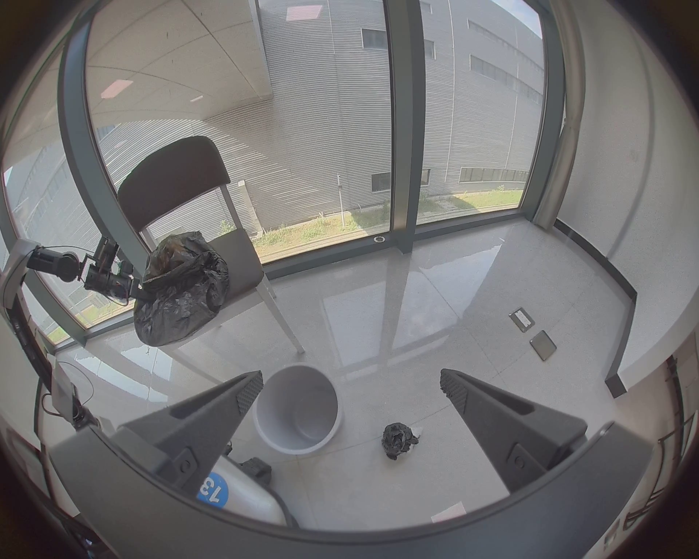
The camera is separated from the point at (359,230) by 110 centimeters.
Between the point at (428,241) and the point at (233,182), the one that lies farther from the camera is the point at (428,241).
The camera is separated from the point at (210,251) by 40 centimeters.
